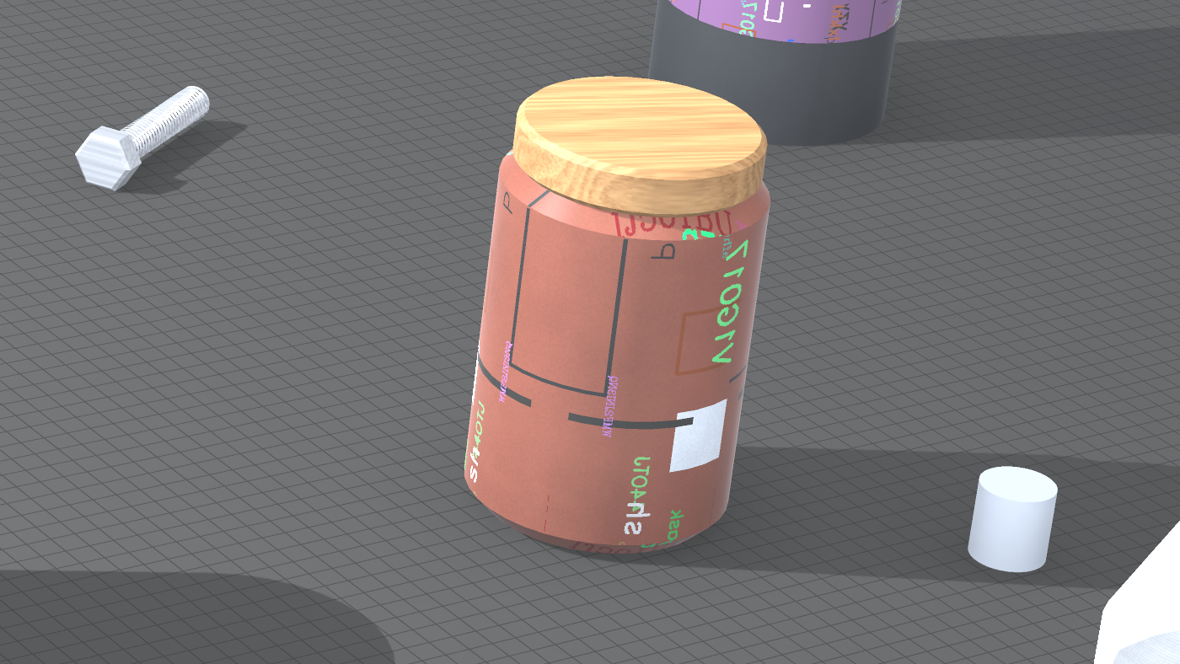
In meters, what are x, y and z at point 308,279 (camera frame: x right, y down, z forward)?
(-0.093, -0.017, 1.793)

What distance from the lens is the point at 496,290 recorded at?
5.319ft

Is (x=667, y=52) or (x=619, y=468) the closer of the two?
(x=619, y=468)

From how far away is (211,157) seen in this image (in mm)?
1876

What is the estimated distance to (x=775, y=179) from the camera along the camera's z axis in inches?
75.47

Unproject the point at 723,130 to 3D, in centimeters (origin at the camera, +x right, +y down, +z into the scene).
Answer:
(4.0, -6.0, 161.7)

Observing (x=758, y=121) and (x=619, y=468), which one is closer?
(x=619, y=468)

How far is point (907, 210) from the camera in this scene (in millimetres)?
1905

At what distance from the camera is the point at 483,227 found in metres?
1.85

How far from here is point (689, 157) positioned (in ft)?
5.23

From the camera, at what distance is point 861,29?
1.94m

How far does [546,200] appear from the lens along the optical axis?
159.6 cm

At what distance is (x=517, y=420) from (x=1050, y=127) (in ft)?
1.41

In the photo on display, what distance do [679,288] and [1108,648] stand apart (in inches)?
11.62

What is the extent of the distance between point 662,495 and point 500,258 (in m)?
0.09

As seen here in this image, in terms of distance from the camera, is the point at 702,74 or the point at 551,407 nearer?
the point at 551,407

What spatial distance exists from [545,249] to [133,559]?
0.499 feet
